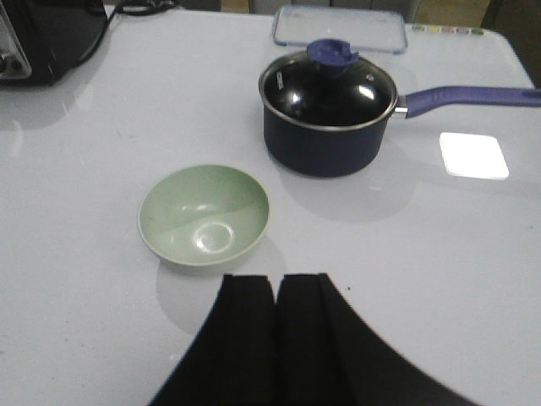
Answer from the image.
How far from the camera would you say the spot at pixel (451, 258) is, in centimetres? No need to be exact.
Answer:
46 cm
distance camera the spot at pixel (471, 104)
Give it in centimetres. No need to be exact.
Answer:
50 cm
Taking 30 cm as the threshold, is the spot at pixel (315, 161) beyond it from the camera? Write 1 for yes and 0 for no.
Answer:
1
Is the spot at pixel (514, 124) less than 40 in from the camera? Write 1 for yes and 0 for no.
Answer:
1
